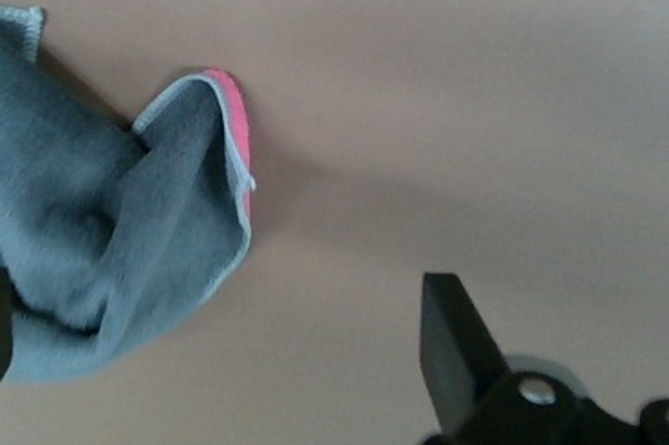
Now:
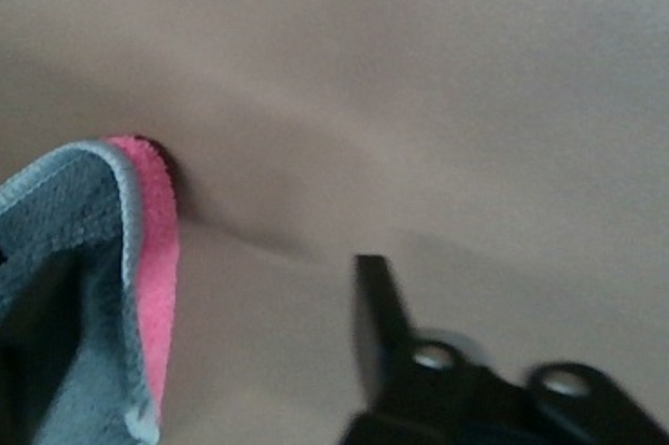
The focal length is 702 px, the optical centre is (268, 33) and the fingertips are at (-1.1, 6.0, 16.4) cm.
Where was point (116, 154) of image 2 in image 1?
[209, 77]
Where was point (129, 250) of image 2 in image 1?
[225, 125]
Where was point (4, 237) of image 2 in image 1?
[149, 139]
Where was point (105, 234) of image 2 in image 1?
[209, 120]
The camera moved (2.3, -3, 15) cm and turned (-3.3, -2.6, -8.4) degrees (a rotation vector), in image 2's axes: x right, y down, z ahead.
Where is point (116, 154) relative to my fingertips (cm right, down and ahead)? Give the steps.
Match in image 1: (209, 77)
Lens distortion: small
With the camera's turn undone = (209, 77) rotated by (3.3, 2.6, 8.4) degrees = (238, 30)
Disparity in y = 30 - 154 = -124 px
Pixels from centre = 30 - 33 = -3 px
Depth = (focal length · move down - pixels from centre · move ahead) / disparity = (702 · (-3) - (-3) · 15) / (-124) = (-2106 - (-45)) / (-124) = -2061 / (-124) = 16.6 cm
Right of the camera = (x - centre x) · depth / focal length = (116 - 268) · 16.6 / 702 = -3.6 cm
Down from the camera = (y - centre y) · depth / focal length = (154 - 33) · 16.6 / 702 = 2.9 cm
Offset = (right, down, depth) - fingertips = (-3.6, 2.9, 16.6) - (-1.1, 6.0, 16.4) = (-2.5, -3.1, 0.2) cm
If I closed now, would that point be between the fingertips? no
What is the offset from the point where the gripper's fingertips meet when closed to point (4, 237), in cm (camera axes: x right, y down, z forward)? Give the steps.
Match in image 1: (149, 139)
Lens distortion: small
With the camera's turn undone = (149, 139) rotated by (3.3, 2.6, 8.4) degrees = (171, 82)
Disparity in x = 171 - 4 = 167 px
Pixels from centre = 171 - 268 = -97 px
Depth = (focal length · move right - pixels from centre · move ahead) / disparity = (702 · 2.3 - (-97) · 15) / 167 = (1614.6 - (-1455)) / 167 = 3069.6 / 167 = 18.4 cm
Right of the camera = (x - centre x) · depth / focal length = (4 - 268) · 18.4 / 702 = -6.9 cm
Down from the camera = (y - centre y) · depth / focal length = (237 - 33) · 18.4 / 702 = 5.3 cm
Offset = (right, down, depth) - fingertips = (-6.9, 5.3, 18.4) - (-1.1, 6.0, 16.4) = (-5.8, -0.7, 2.0) cm
If I closed now, would that point be between the fingertips? no
